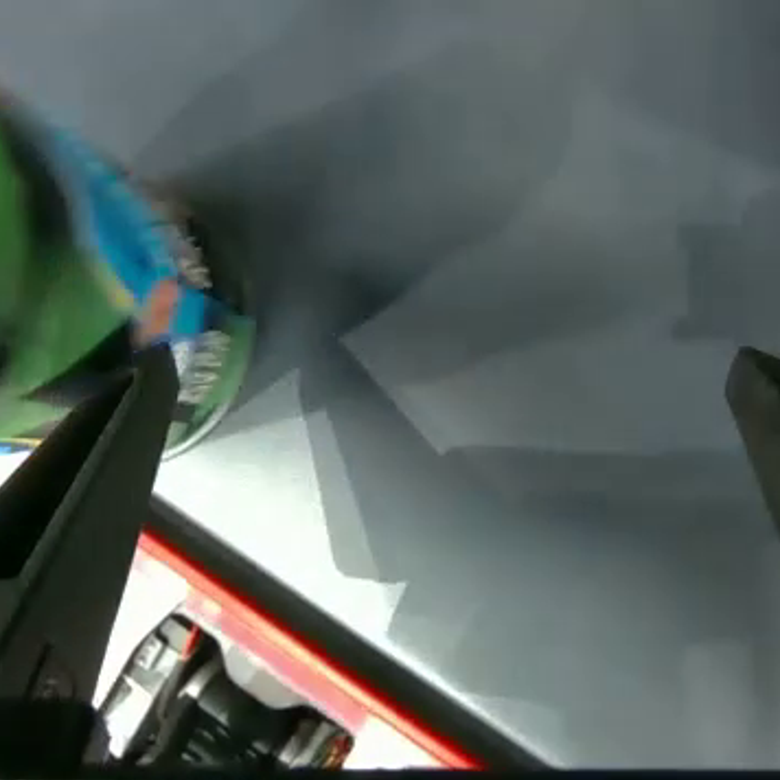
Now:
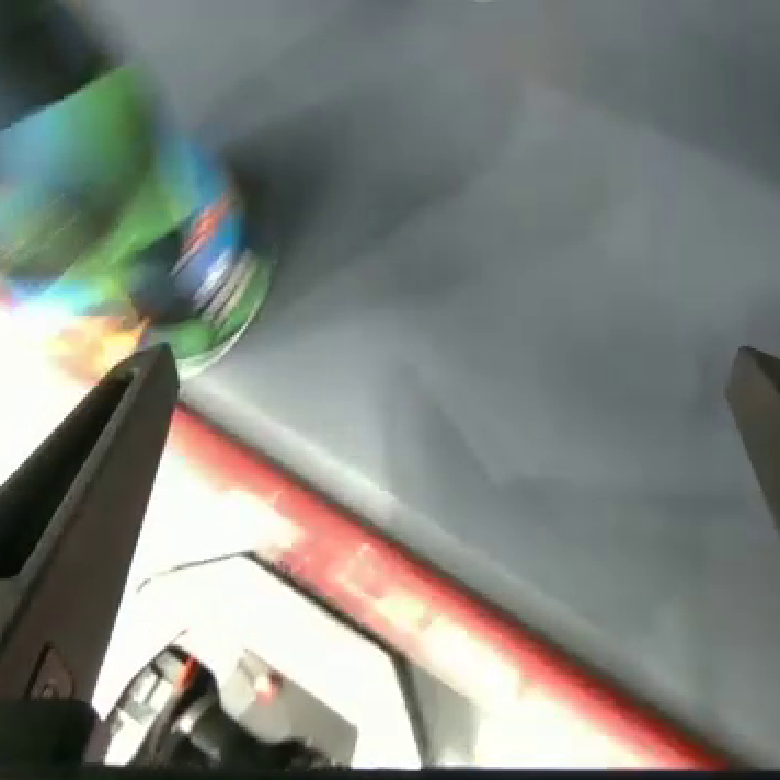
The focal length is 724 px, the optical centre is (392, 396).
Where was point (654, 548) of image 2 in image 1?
[717, 741]
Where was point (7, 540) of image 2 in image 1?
on the gripper
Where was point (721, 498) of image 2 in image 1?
out of view
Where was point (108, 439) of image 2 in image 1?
on the gripper
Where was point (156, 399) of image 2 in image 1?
on the gripper
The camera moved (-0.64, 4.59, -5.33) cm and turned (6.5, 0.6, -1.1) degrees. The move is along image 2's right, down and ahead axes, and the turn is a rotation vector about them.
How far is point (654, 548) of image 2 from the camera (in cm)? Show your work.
In image 1: (717, 741)
Lens distortion: small
Without the rotation = (717, 741) rotated by (-6.5, -0.6, 1.1) degrees = (721, 853)
Shift in y = 853 − 548 = 305 px
Pixels from centre = 853 − 396 = 457 px
Depth = (focal length × move down − pixels from centre × move ahead) / shift = (724 × 4.59 − 457 × (-5.33)) / 305 = (3323.16 − (-2435.81)) / 305 = 5758.97 / 305 = 18.9 cm
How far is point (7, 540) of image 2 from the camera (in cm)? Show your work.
In image 1: it moves with the camera, so can't triangulate
Depth ≈ 8.4 cm
